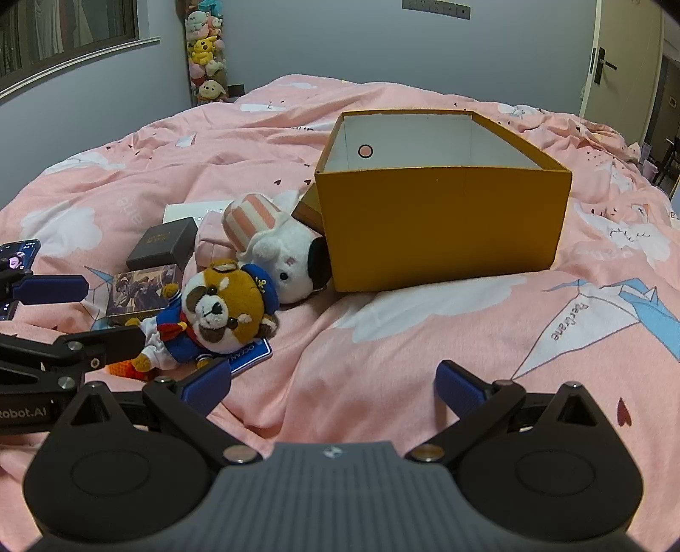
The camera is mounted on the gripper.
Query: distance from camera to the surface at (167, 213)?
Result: The camera is 0.401 meters from the surface at (167, 213).
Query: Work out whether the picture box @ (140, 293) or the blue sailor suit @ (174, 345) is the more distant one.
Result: Farther: the picture box
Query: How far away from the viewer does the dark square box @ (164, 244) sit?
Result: It's about 0.332 meters away.
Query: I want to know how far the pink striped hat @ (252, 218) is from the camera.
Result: About 0.281 meters.
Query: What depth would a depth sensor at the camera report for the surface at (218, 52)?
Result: Looks like 1.625 meters.
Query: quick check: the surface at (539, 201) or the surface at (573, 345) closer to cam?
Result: The surface at (573, 345), I think.
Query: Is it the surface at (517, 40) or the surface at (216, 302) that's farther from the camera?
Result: The surface at (517, 40) is more distant.
